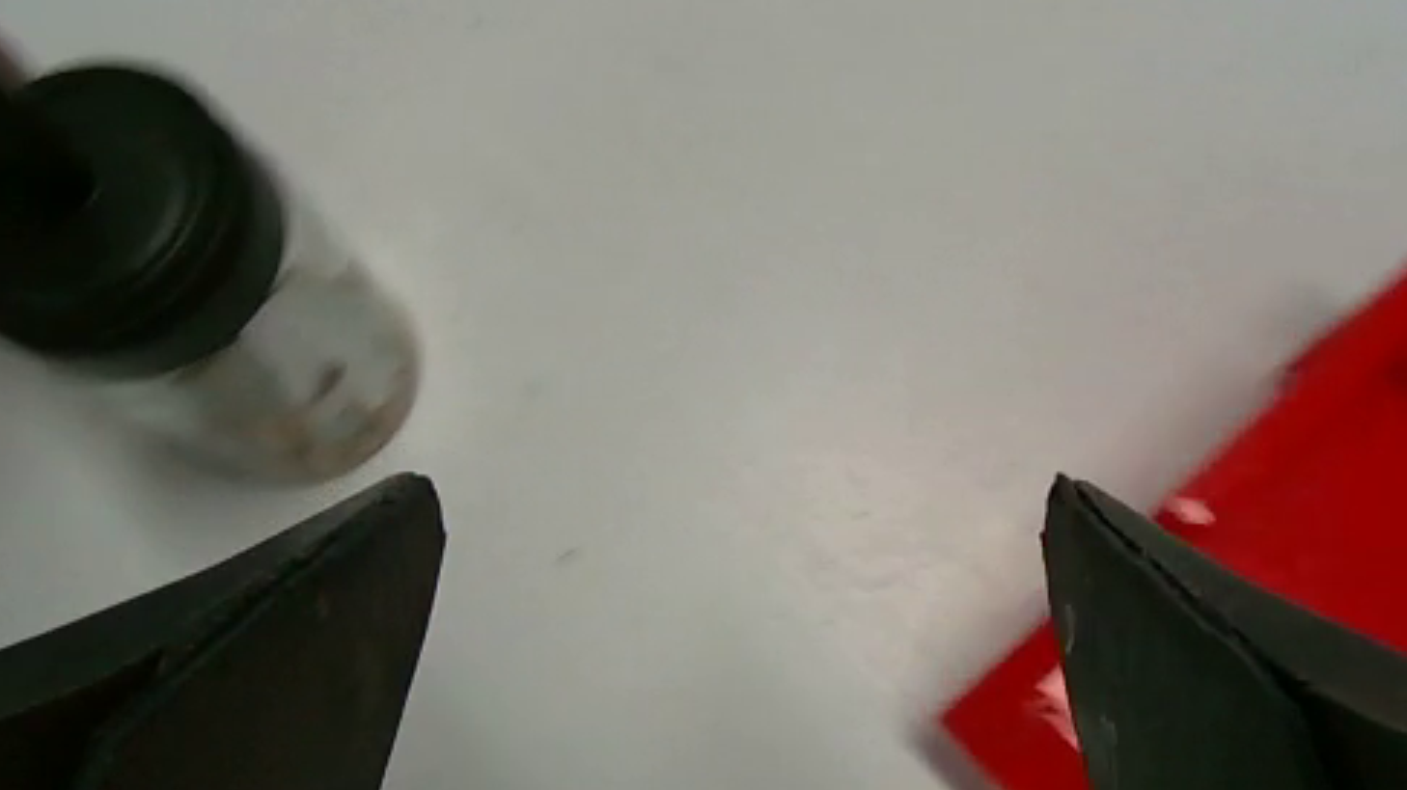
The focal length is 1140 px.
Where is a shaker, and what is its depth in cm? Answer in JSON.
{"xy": [102, 230], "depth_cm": 20.9}
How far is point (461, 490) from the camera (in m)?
0.30
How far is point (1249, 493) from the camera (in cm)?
22.8
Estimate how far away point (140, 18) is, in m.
0.35
